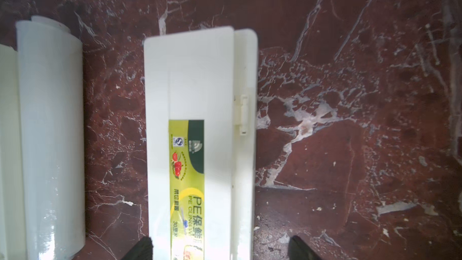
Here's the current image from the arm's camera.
What planar nudge makes the fingers point straight at the plastic wrap roll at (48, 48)?
a) right 22.2 cm, then down 9.7 cm b) left 22.2 cm, then down 9.7 cm c) right 22.2 cm, then up 9.7 cm d) left 22.2 cm, then up 9.7 cm

d) left 22.2 cm, then up 9.7 cm

find the forward offset of the plastic wrap roll from the fingertips along the gripper's pointing direction
a) 38.5 cm b) 80.2 cm c) 18.5 cm

c) 18.5 cm

